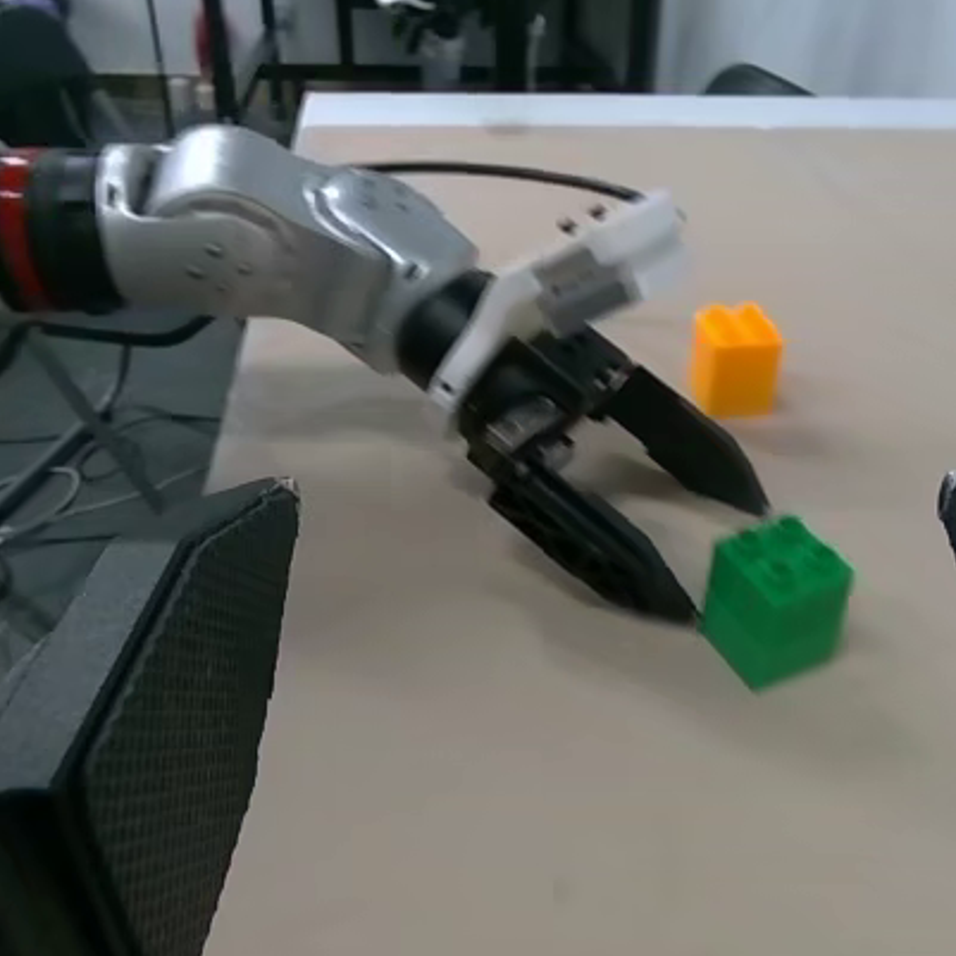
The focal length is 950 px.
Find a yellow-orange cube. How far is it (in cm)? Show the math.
Pixel: (737, 344)
Endpoints: (737, 308), (737, 416)
Size in pixels = 416 - 308 = 108 px
Actual size ~ 4.6 cm
Distance = focal length * actual size / size in pixels = 950 * 4.6 / 108 = 40.5 cm
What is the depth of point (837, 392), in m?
0.417
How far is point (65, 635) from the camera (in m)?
0.067
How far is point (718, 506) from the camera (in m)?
0.346
